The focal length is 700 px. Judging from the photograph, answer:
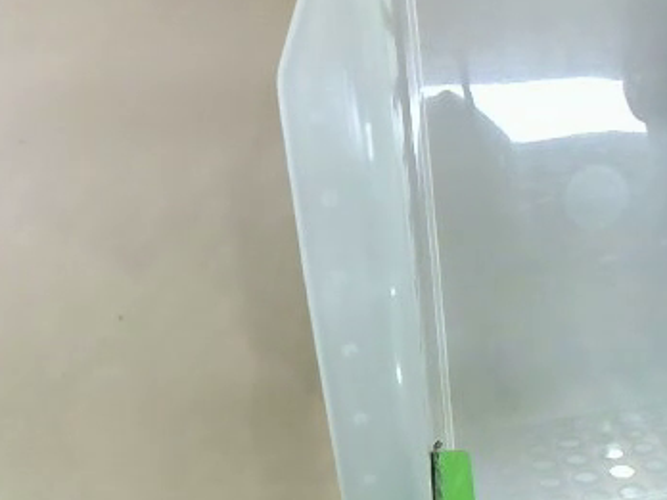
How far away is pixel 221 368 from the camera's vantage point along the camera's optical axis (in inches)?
6.98

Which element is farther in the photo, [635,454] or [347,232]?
[635,454]

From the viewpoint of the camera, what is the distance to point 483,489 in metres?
0.189

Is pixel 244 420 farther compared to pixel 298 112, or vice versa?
pixel 244 420

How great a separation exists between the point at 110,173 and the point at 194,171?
0.021m

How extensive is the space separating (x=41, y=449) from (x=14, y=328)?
0.037 metres

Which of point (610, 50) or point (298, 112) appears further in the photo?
point (610, 50)

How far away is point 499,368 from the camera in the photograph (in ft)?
0.588

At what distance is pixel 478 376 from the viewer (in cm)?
18.0

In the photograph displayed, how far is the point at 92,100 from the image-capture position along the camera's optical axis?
15.9 cm

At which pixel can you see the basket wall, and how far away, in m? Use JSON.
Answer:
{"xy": [367, 200], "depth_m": 0.083}

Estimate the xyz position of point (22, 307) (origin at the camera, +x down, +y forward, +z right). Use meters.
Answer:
(0.014, 0.173, -0.084)

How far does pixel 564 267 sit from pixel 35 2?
0.488ft

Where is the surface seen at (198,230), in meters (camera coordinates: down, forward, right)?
(-0.005, 0.168, -0.033)

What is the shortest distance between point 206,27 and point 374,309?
0.098 m

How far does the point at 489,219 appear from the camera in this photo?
16.9 cm

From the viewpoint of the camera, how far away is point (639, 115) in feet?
0.532

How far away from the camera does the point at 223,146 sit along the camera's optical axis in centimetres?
16.2
